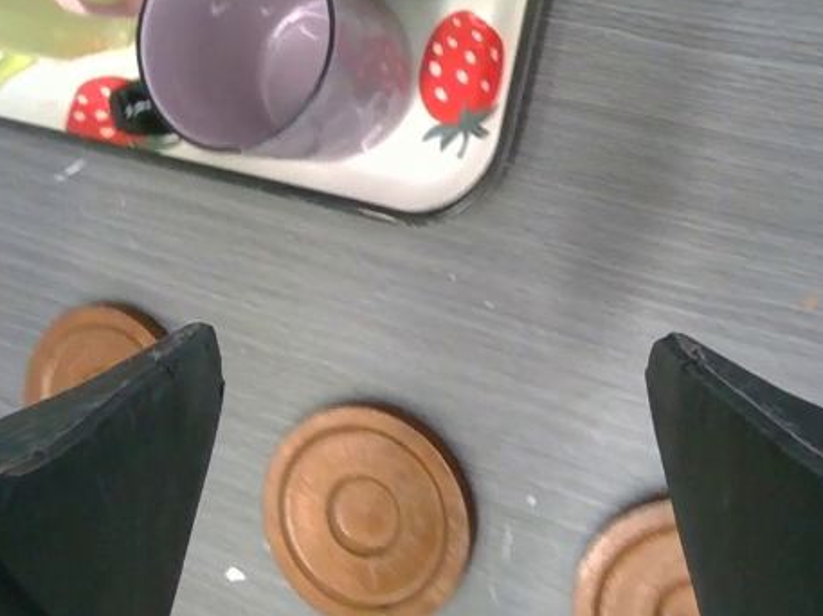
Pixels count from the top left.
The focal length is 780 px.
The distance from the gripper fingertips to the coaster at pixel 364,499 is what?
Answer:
About 25.2 centimeters
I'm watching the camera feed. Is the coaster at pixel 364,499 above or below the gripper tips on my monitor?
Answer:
Below
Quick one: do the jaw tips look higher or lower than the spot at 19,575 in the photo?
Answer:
Higher
